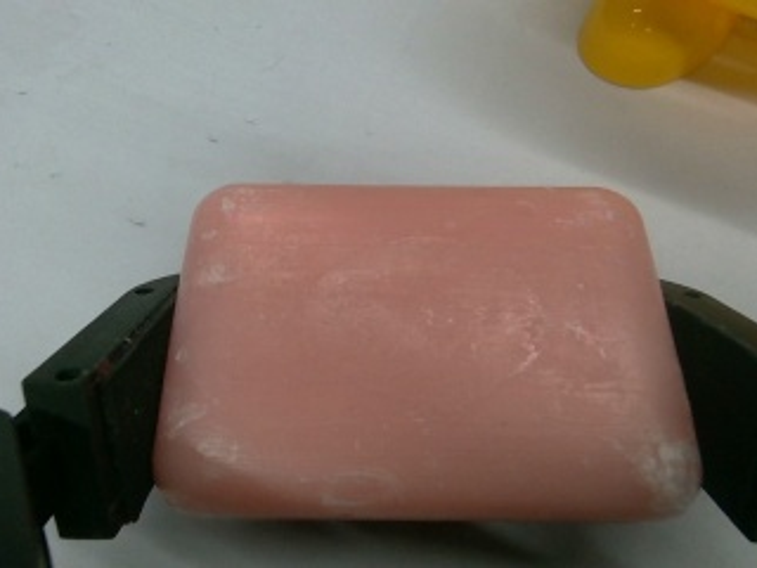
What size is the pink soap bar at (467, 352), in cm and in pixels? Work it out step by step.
Real size ≈ 7.1 cm
Opposite edges: (172, 350), (676, 354)
Size in pixels = √((676 − 172)² + (354 − 350)²) = 504 px
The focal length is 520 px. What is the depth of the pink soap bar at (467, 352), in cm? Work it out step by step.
Depth = focal length × real size ÷ size in pixels = 520 × 7.1 ÷ 504 = 7.3 cm
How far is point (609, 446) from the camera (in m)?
0.064
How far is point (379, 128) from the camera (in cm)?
12.7
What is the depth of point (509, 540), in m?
0.090
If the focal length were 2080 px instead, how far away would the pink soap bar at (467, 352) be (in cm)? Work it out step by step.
Depth = focal length × real size ÷ size in pixels = 2080 × 7.1 ÷ 504 = 29.3 cm
